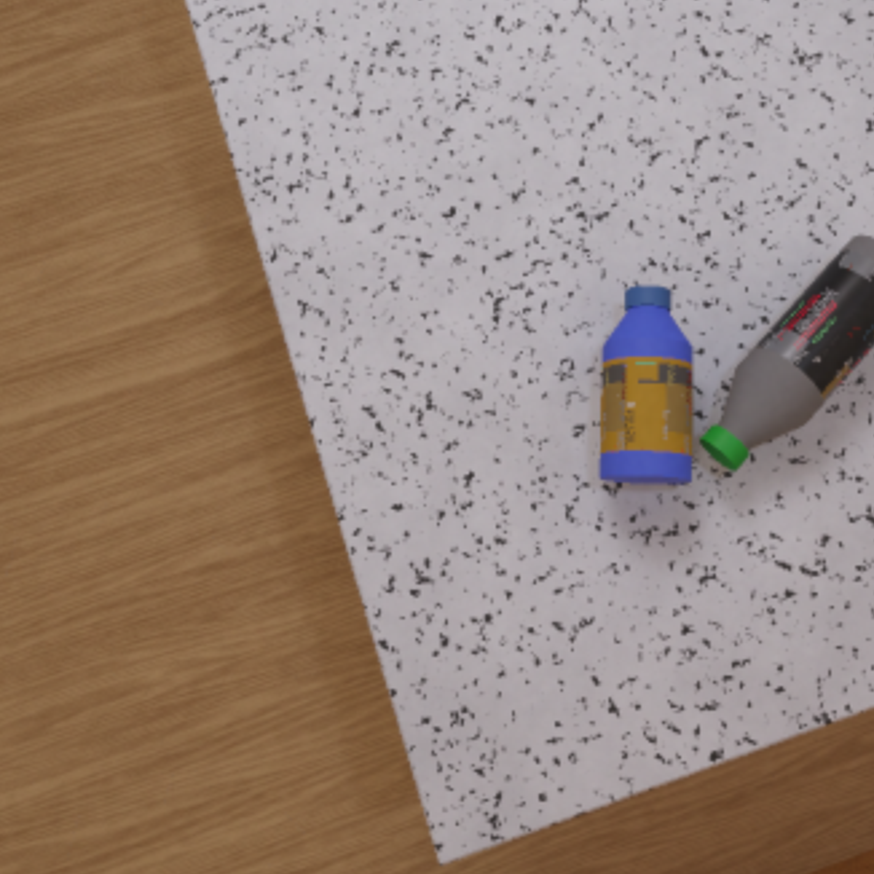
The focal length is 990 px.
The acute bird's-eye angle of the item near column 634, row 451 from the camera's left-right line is 87 degrees.
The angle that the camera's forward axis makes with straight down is 9 degrees.
